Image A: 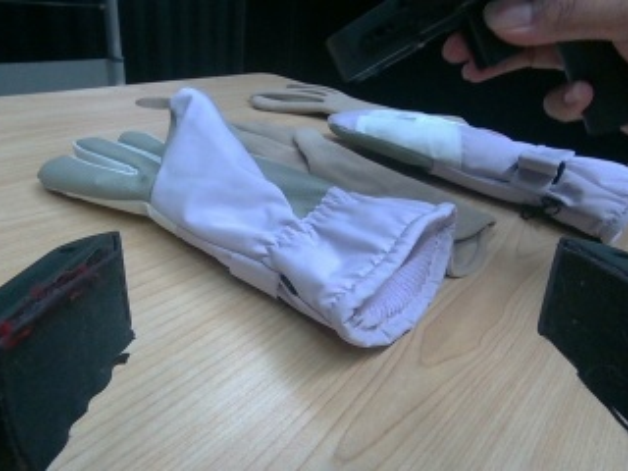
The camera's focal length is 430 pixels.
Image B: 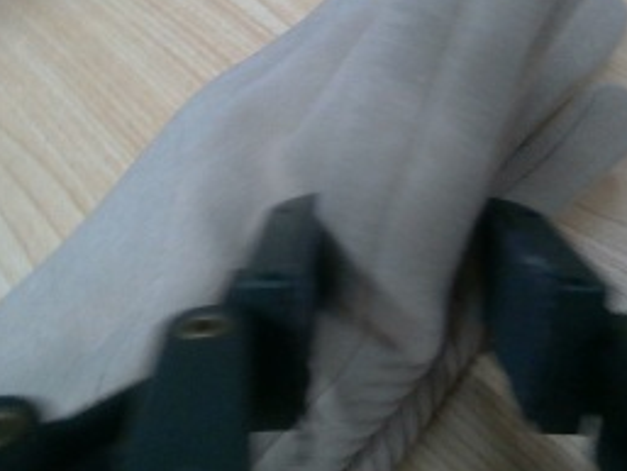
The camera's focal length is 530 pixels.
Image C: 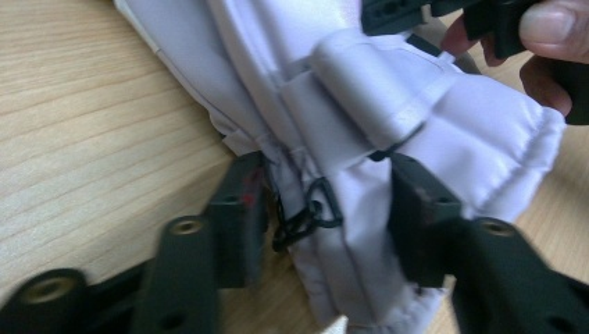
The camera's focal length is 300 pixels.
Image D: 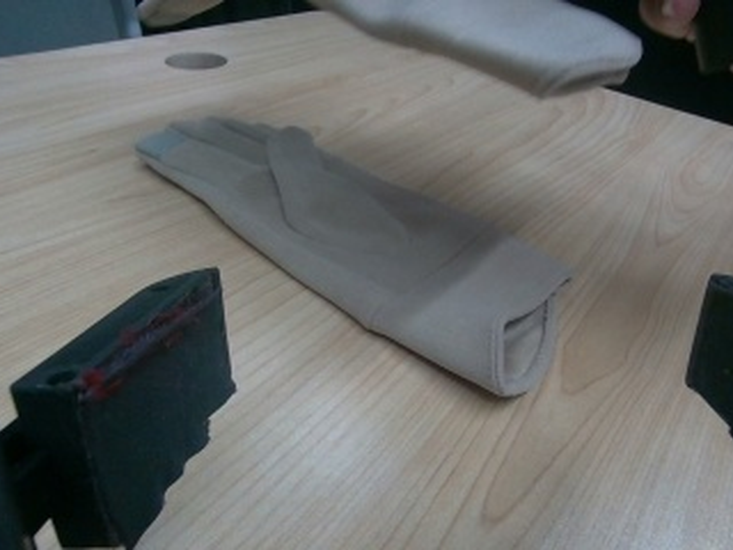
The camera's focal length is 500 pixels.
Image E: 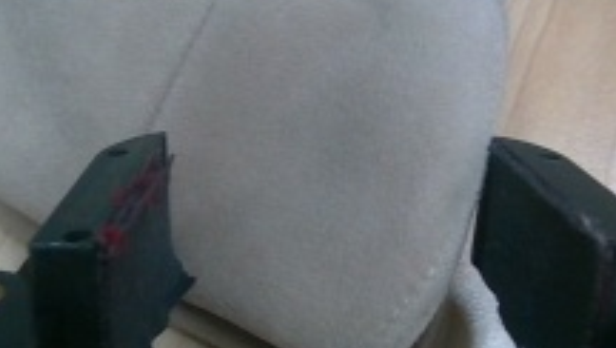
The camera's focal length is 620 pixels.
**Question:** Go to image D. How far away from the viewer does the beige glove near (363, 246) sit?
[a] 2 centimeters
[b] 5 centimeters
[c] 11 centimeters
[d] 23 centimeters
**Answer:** [d]

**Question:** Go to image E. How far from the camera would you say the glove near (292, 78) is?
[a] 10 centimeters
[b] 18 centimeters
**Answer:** [a]

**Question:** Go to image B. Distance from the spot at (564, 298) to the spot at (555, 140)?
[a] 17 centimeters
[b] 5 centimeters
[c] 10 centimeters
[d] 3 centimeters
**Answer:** [b]

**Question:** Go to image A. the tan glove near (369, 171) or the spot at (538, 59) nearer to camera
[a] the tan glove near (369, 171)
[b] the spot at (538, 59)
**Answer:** [b]

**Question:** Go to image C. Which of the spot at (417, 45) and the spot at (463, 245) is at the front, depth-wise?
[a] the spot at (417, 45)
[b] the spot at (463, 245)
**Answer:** [b]

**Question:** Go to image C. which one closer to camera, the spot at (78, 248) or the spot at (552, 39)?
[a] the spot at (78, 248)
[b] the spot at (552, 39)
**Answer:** [a]

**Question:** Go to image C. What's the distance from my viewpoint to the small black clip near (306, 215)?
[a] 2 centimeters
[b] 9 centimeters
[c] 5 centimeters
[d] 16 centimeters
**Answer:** [b]

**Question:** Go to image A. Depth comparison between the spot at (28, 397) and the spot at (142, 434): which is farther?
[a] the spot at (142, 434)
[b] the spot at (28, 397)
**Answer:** [a]

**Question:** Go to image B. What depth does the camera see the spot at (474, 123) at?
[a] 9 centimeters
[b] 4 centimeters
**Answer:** [a]

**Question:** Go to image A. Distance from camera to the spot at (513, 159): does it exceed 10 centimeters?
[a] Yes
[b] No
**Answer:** [a]

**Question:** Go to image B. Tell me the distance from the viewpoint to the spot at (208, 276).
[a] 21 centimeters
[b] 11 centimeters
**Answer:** [b]

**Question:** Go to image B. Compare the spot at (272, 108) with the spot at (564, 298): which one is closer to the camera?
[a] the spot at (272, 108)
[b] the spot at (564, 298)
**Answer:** [b]

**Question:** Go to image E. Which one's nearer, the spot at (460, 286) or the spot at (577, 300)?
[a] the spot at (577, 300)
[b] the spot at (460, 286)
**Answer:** [a]

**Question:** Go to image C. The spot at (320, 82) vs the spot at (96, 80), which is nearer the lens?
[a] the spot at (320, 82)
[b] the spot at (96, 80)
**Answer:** [a]

